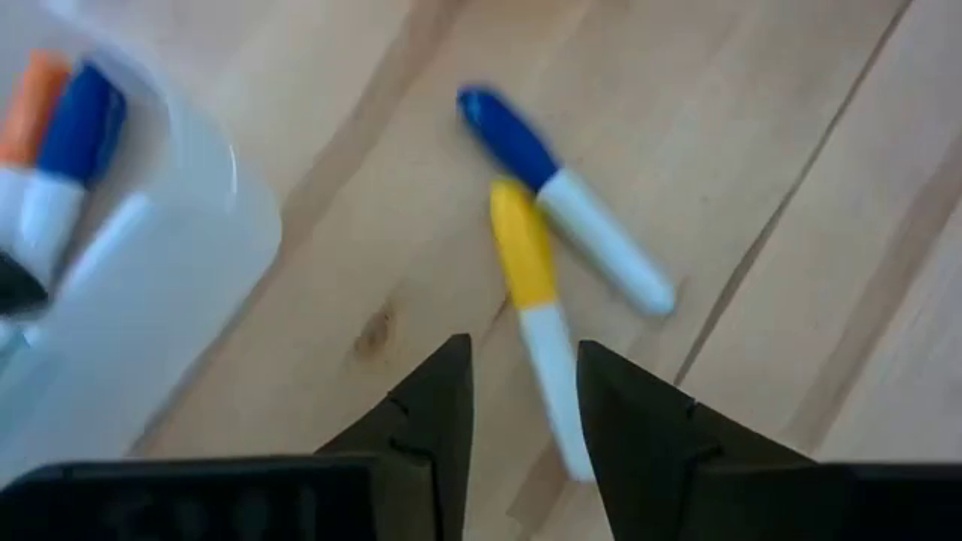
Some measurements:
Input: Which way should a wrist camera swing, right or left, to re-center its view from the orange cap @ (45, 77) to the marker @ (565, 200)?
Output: right
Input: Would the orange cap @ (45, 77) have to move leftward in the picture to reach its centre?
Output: no
